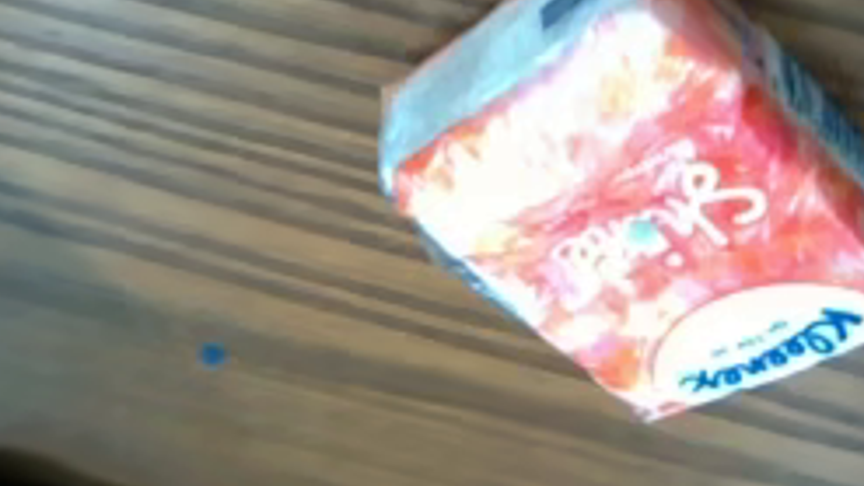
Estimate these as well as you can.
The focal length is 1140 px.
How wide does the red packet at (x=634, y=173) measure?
7.4 cm
